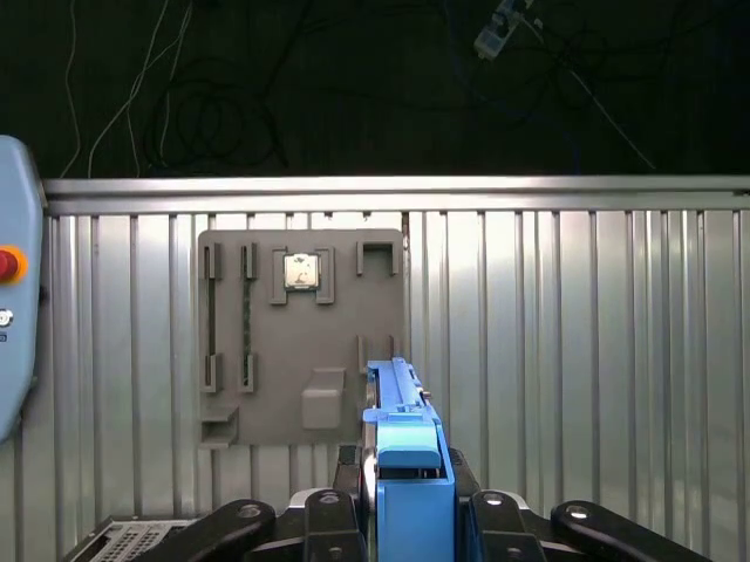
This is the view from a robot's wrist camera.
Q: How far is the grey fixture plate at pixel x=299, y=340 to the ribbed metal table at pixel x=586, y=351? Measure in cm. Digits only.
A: 30.3
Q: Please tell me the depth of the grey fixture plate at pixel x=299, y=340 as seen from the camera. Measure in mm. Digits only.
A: 470
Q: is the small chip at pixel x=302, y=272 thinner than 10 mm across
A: no
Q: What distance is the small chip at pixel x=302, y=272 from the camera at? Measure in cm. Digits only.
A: 45.9
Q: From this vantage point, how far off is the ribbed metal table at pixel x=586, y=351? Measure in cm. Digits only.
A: 49.1
